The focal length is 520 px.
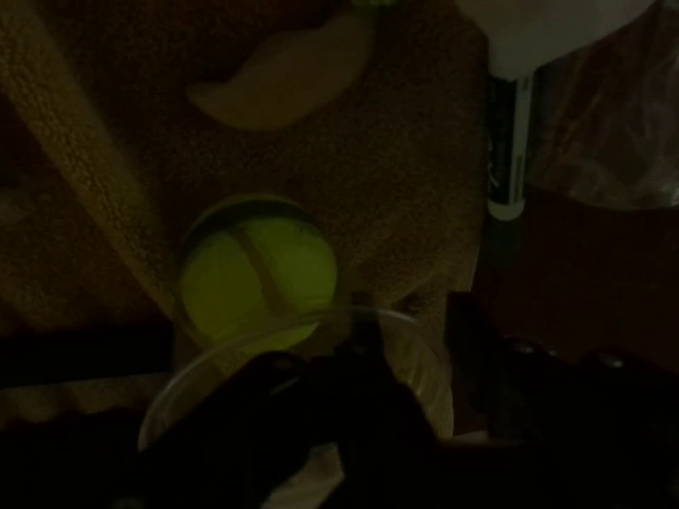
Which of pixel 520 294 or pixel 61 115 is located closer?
pixel 61 115

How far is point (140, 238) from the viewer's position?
209 millimetres

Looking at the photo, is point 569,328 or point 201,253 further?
point 569,328

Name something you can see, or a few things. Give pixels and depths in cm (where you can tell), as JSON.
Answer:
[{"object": "yellow-green ball", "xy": [260, 276], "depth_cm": 19.1}, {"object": "marker", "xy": [509, 142], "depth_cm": 21.7}, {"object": "clear cup", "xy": [422, 372]}, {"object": "crumpled white sheet", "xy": [550, 32], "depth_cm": 16.6}]

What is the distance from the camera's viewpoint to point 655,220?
11.67 inches

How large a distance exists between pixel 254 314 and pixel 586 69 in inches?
5.97

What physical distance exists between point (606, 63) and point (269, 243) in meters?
0.137

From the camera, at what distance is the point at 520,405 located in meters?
0.111

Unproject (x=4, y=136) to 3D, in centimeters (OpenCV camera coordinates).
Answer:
(-12.1, -4.2, 18.2)

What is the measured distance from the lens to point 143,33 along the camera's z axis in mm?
167

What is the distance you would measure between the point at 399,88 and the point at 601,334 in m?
0.269

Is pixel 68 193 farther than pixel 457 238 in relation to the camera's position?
No

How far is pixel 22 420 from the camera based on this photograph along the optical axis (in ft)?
1.009

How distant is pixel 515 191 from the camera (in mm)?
238

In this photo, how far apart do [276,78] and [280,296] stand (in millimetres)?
77

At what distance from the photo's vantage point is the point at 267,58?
17.2 cm

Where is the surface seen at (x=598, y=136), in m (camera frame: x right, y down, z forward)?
(0.102, -0.047, 0.209)

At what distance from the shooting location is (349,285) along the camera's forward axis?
0.273 metres
